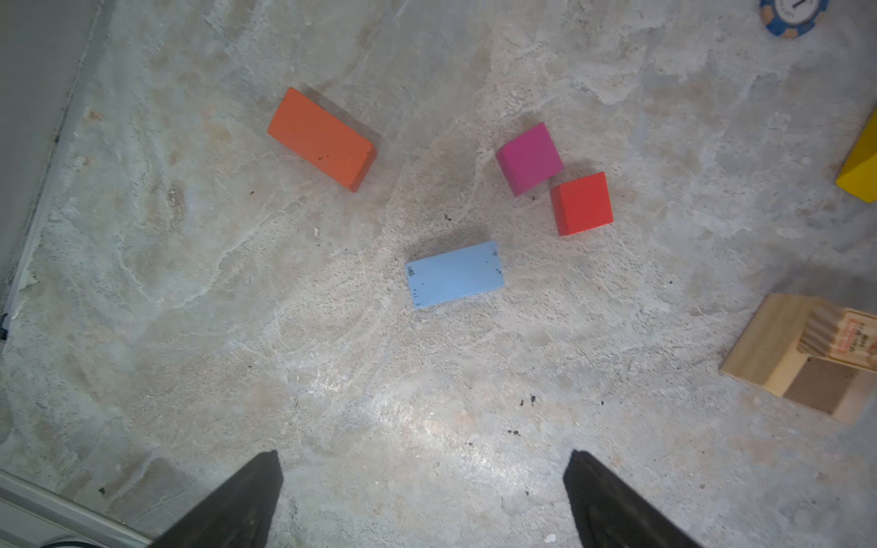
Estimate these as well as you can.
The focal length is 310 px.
(1) If your eyes travel down the frame, which of the blue block at (461,272) or the magenta block at (528,158) is the final one they meet?
Solution: The blue block
(2) Sweeping your eyes left to right across the picture, which one do you see second, the red block at (580,198) or the orange block at (303,126)?
Solution: The red block
(3) In an unmirrored copy of the camera image, which side of the blue block at (461,272) would the orange block at (303,126) appear on: right or left?
Solution: Left
